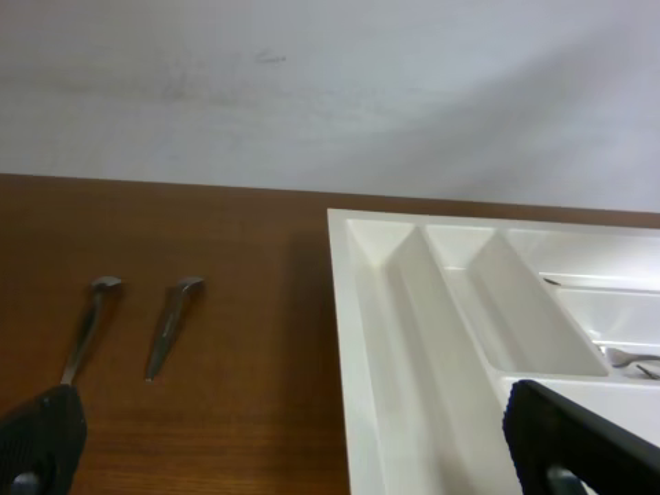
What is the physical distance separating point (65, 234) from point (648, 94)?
2.394 ft

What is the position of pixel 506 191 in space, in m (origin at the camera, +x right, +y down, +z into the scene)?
(0.249, -0.079, 0.650)

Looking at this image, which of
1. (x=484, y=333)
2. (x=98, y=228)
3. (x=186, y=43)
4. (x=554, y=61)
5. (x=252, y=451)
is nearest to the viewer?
(x=252, y=451)

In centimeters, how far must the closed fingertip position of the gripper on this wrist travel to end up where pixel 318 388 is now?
23.9

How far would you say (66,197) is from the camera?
543 mm

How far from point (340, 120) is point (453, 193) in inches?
7.60

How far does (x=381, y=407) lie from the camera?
325mm

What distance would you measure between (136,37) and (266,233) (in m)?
0.28

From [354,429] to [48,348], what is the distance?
0.803 ft

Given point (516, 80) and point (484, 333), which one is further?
point (516, 80)

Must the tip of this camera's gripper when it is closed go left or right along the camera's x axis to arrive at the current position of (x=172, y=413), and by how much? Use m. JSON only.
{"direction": "left", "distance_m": 0.097}

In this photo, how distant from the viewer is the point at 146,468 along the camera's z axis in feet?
0.84

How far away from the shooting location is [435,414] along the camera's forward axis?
0.32 meters

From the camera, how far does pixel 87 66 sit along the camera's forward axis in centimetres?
53.0

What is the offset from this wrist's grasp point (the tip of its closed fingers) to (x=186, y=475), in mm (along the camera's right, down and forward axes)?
(-77, 99, 160)

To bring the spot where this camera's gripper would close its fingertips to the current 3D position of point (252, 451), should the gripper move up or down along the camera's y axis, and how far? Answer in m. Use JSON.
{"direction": "down", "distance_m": 0.093}

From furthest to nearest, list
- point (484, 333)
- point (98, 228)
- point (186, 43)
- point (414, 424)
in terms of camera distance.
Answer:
1. point (186, 43)
2. point (98, 228)
3. point (484, 333)
4. point (414, 424)

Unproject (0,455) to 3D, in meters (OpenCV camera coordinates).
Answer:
(-0.052, 0.033, 0.066)

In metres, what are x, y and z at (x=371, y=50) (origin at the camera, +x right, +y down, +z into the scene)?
(0.050, -0.241, 0.548)

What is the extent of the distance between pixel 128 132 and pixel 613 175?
0.67 m

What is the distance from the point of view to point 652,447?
0.07 m

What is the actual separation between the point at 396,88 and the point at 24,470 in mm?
571

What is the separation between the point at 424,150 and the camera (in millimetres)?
613

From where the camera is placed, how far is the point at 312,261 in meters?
0.47

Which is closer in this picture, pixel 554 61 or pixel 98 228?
pixel 98 228

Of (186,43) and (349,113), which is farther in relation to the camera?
(349,113)

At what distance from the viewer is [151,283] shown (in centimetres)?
40.7
